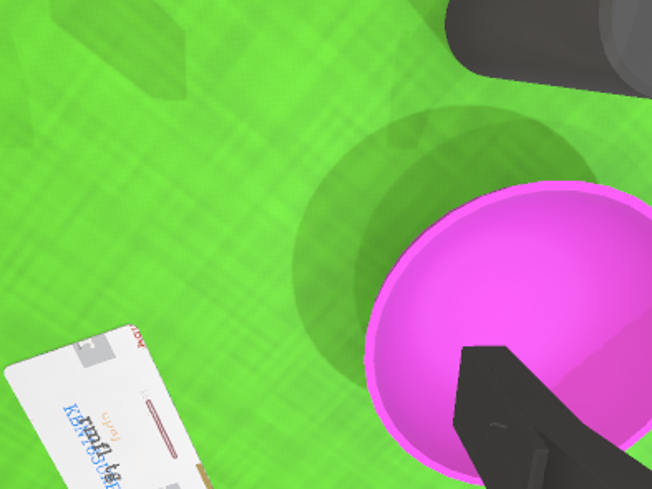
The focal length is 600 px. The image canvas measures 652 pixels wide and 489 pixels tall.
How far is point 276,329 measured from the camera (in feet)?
0.73

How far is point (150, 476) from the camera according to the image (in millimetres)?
235

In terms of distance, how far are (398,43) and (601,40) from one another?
0.09 m

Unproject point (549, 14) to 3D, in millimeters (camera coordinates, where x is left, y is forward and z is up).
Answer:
(-46, 130, 48)

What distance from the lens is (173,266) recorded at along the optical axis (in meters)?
0.21

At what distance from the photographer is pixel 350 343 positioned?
22.8 cm

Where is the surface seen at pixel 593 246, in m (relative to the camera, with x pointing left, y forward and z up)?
(-0.090, 0.217, 0.000)

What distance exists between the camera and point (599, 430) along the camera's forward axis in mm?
224

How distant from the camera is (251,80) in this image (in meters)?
0.19

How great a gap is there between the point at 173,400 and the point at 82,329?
0.04 m

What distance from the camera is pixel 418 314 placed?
22.3 centimetres

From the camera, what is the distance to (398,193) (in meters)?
0.21

